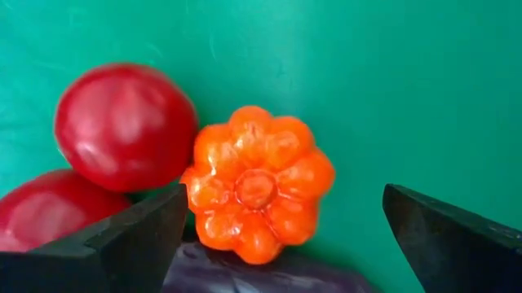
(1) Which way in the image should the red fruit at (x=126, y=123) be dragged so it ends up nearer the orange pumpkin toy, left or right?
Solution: right
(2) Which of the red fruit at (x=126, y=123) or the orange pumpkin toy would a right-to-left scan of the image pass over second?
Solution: the red fruit
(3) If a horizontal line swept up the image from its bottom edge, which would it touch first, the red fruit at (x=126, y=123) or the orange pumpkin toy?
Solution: the orange pumpkin toy
